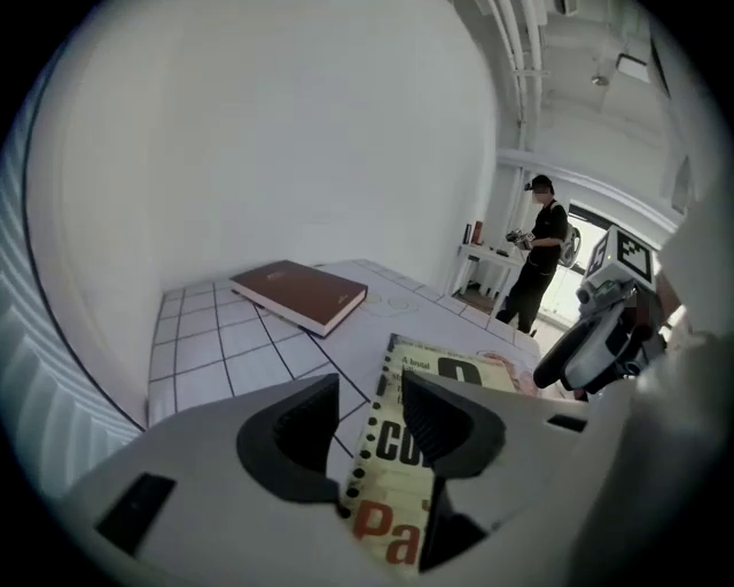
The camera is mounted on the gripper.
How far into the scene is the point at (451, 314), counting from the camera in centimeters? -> 37.1
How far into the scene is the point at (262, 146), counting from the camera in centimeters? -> 27.5
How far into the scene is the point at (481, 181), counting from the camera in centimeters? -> 141.8
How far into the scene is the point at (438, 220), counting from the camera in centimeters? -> 100.3
